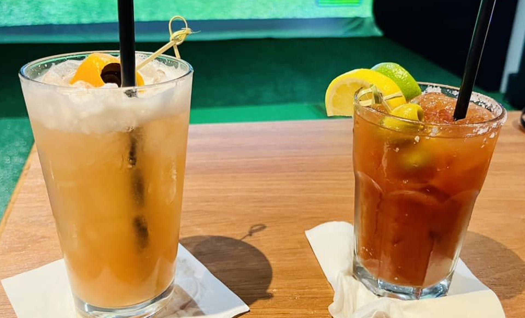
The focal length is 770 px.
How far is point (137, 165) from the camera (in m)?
0.42
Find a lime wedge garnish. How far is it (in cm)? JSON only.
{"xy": [400, 79], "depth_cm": 46.7}
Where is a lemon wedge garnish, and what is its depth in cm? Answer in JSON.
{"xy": [354, 83], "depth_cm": 47.2}
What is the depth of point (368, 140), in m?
0.46
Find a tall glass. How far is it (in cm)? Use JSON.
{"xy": [416, 197], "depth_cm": 45.5}
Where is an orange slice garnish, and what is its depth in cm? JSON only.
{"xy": [96, 68], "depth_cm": 42.4}
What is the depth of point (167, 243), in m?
0.46
